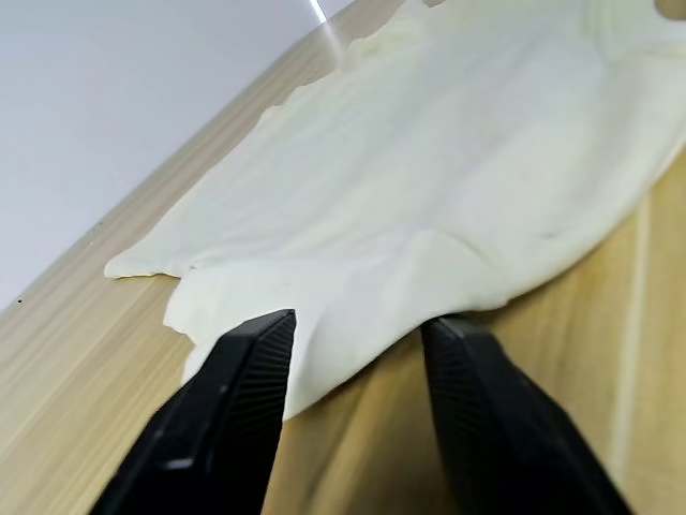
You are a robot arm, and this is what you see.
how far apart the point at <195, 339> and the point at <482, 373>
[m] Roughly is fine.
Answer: 0.17 m
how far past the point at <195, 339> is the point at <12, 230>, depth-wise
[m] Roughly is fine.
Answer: 0.29 m
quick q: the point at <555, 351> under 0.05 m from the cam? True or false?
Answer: False
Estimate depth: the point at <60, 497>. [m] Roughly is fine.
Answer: 0.16 m
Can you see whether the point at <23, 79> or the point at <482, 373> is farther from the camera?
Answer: The point at <23, 79>
